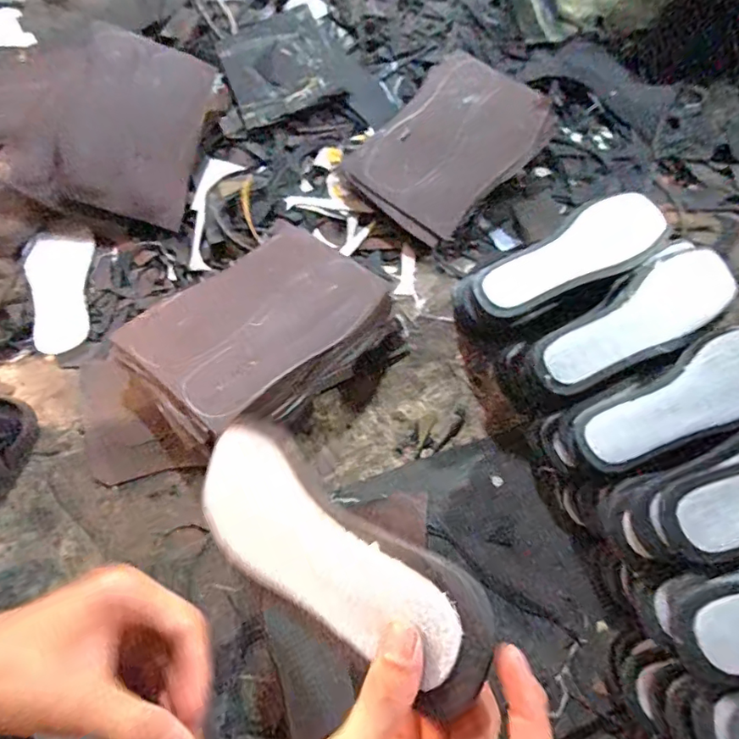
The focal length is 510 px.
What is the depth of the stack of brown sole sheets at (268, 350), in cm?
58.3
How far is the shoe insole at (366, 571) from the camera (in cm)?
29.6
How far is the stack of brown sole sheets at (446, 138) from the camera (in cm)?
72.9
